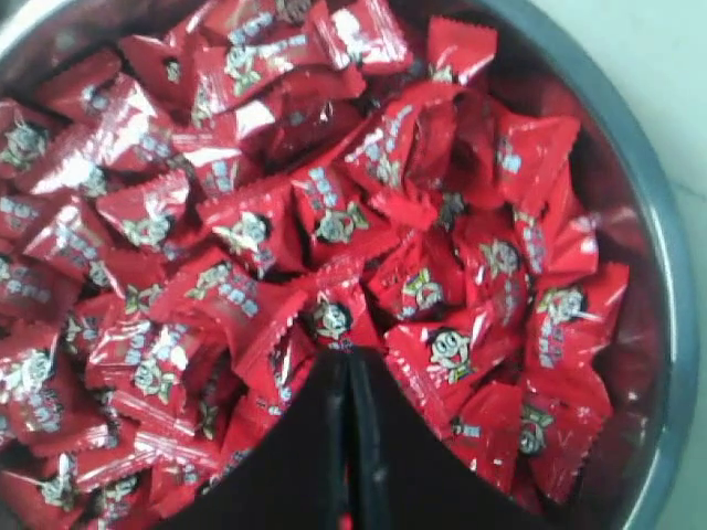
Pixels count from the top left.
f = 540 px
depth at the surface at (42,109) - 176 millimetres
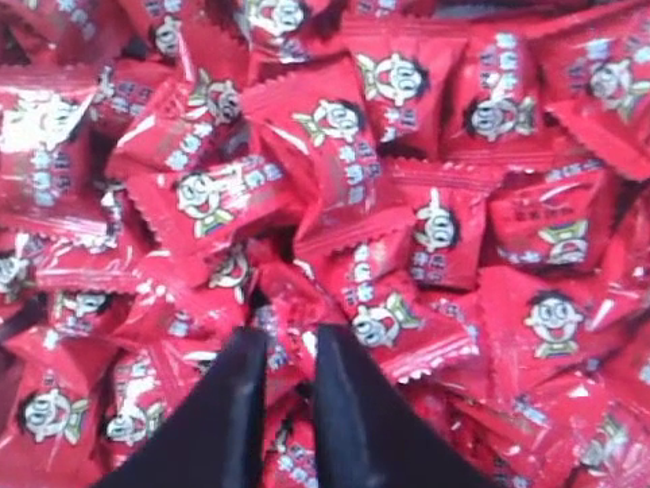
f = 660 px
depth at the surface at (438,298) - 171 millimetres
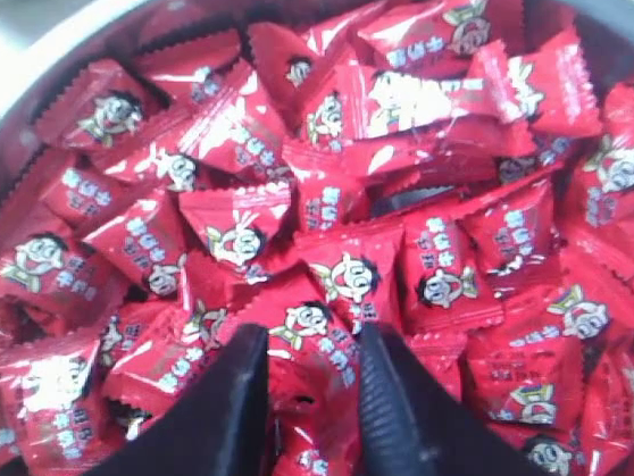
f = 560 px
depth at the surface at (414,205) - 163 millimetres
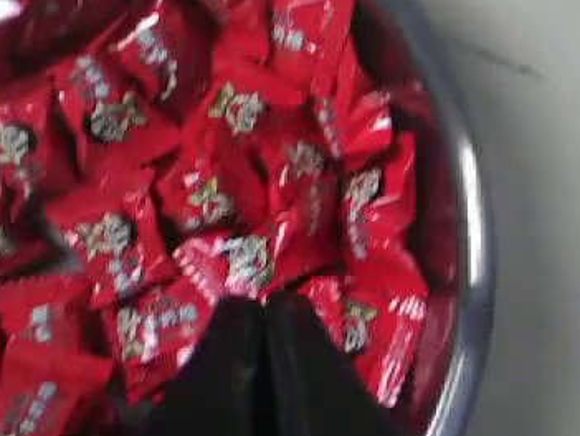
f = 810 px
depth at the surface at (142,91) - 221 millimetres
